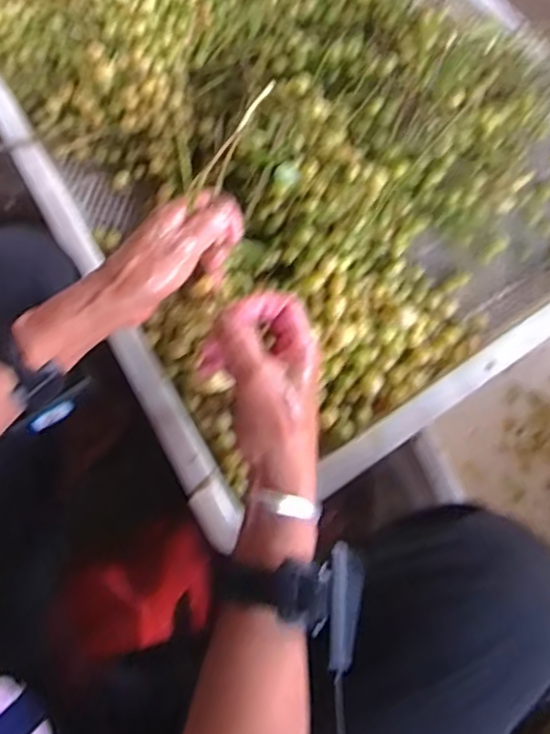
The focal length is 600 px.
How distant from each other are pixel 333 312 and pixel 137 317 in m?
0.206

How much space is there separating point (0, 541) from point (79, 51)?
1.965 ft

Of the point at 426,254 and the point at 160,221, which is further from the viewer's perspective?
the point at 426,254

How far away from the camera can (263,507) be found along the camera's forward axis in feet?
1.424

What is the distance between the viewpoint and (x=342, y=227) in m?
0.579

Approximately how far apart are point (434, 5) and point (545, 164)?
8.66 inches

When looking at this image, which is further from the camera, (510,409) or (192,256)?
(510,409)

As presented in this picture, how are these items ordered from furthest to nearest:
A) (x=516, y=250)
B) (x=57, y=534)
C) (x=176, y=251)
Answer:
(x=57, y=534)
(x=516, y=250)
(x=176, y=251)

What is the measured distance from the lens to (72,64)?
625mm

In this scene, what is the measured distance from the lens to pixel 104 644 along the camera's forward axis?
0.566 metres

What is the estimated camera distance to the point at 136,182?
0.626 m

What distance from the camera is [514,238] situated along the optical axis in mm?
635

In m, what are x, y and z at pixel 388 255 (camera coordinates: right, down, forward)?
(0.118, -0.124, 0.618)

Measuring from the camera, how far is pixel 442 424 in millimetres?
922

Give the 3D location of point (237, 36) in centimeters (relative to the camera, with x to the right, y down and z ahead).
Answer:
(-4.3, -38.7, 63.2)

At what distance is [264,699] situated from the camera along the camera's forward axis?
1.367 feet

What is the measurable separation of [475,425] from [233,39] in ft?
2.032

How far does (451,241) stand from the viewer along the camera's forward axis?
0.635m

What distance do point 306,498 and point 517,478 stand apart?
53.3cm

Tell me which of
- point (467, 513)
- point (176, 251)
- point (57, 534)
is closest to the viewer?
point (176, 251)

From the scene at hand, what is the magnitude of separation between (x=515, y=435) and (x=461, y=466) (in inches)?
3.46

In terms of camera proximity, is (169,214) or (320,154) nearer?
(169,214)

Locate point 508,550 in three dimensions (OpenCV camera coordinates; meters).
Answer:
(0.159, 0.113, 0.452)
